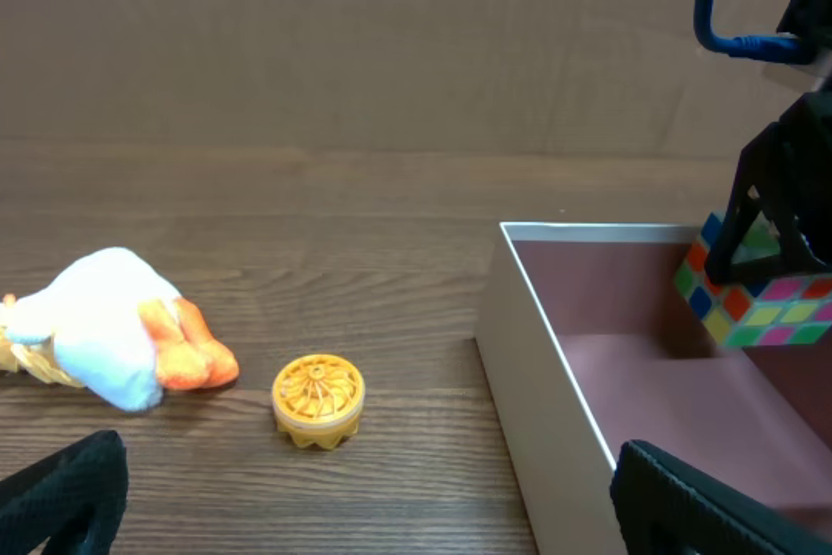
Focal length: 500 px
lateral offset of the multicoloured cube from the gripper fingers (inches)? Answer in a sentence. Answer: Measured sideways from the fingers, the position of the multicoloured cube is 8.6 in to the right.
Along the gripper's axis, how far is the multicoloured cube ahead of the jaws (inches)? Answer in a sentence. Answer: The gripper's remaining advance to be level with the multicoloured cube is 6.3 in.
